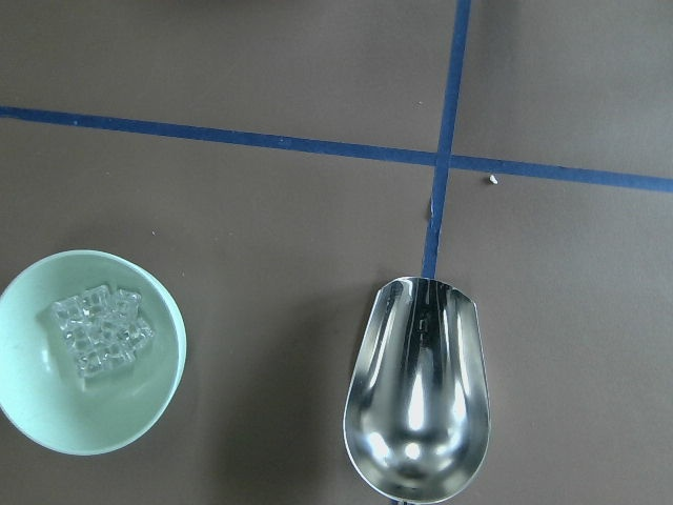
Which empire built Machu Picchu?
The Inca Empire

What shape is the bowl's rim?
Round, like a circle

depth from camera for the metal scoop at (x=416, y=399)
Approximately 33.7cm.

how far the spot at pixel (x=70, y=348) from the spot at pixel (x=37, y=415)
Approximately 5.0cm.

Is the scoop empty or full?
The scoop is empty.

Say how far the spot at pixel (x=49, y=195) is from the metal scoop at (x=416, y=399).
Approximately 32.1cm.

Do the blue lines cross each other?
Yes, they cross

